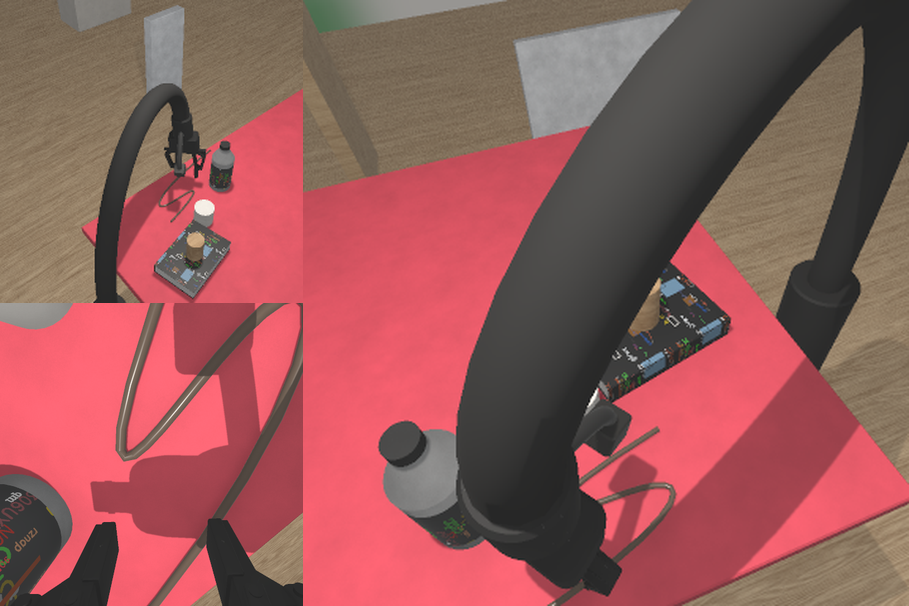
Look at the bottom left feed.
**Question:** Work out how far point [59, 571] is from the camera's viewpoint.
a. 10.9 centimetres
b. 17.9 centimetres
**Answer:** b.

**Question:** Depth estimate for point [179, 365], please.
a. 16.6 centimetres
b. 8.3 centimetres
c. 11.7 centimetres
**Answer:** c.

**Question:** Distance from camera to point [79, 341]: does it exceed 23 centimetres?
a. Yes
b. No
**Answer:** b.

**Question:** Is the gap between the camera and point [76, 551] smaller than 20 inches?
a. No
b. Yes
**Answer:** b.

